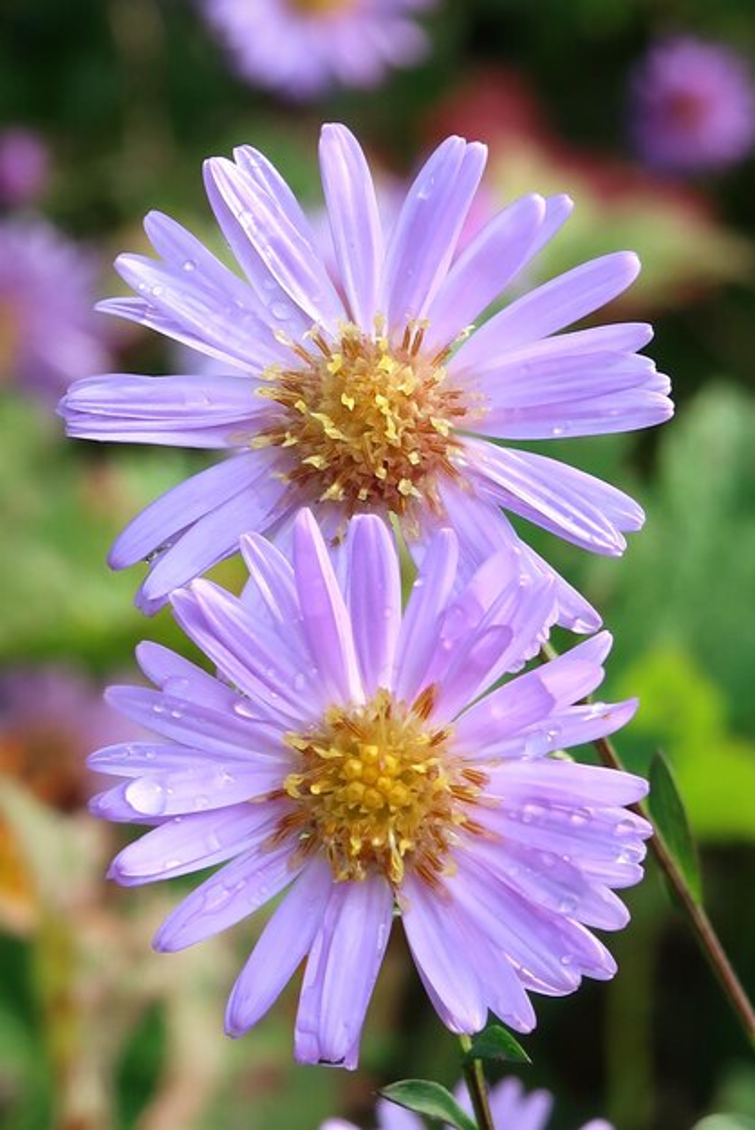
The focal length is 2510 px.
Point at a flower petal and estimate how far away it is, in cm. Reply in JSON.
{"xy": [163, 410], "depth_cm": 12.4}
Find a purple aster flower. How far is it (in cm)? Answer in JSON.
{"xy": [374, 370], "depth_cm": 13.1}
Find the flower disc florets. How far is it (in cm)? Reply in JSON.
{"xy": [367, 419], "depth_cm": 13.1}
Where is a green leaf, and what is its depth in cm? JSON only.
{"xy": [674, 824], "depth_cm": 12.3}
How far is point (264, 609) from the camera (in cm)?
11.9
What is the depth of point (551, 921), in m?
0.11
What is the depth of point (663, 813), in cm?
12.3
